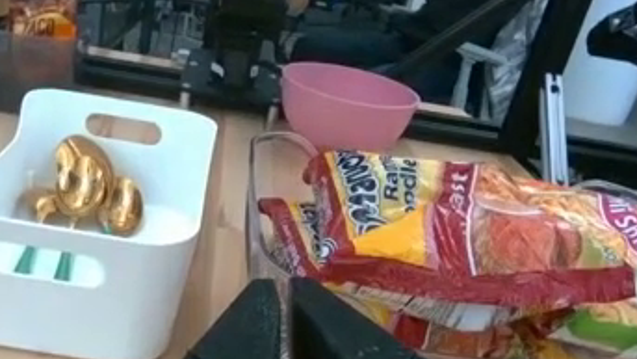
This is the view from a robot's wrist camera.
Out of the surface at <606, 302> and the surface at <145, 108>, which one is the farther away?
the surface at <145, 108>
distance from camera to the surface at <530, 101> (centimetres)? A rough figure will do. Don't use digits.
seventy-eight centimetres
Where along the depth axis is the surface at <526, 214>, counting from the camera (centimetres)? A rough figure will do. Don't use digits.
twenty-seven centimetres
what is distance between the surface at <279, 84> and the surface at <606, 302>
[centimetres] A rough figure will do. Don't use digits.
fifty-four centimetres
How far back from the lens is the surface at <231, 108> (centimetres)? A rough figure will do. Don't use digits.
seventy-three centimetres
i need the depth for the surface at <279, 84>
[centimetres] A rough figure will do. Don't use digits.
seventy-three centimetres
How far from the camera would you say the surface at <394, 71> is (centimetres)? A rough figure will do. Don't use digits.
seventy-six centimetres
